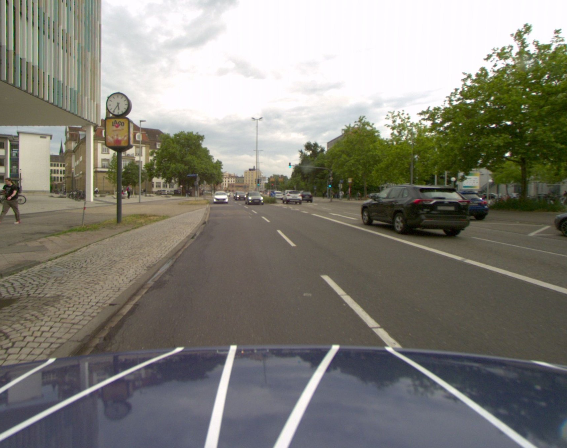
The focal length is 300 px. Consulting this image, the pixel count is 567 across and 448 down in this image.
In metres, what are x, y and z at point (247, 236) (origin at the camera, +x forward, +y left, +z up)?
(11.02, 1.42, -0.44)

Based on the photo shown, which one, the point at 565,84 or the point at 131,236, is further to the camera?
the point at 565,84

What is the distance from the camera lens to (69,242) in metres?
8.44

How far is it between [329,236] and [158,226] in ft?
24.0

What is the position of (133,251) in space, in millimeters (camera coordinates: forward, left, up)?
(7686, 4092, -764)

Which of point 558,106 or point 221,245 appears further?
point 558,106

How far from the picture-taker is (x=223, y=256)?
24.5 feet

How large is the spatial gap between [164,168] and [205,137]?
13.2 m

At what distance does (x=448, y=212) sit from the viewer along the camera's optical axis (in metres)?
9.39

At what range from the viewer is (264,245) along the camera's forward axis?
926 cm

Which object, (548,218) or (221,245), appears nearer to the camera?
(221,245)

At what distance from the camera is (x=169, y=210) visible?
21.0 m

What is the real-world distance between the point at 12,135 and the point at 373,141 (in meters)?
63.5

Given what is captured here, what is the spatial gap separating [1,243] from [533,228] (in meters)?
21.3

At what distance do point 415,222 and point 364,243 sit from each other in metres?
1.66

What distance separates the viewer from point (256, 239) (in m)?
10.4

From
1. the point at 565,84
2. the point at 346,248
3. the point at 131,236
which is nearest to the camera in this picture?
the point at 346,248

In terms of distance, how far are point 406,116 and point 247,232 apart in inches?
1268

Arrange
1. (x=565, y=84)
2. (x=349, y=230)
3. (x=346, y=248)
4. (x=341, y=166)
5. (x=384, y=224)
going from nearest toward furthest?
(x=346, y=248) < (x=384, y=224) < (x=349, y=230) < (x=565, y=84) < (x=341, y=166)

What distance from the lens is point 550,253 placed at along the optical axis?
10131 millimetres

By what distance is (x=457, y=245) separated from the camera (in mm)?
10374

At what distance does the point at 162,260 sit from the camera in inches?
279

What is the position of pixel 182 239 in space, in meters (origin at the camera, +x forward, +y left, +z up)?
(9.97, 3.50, -0.56)
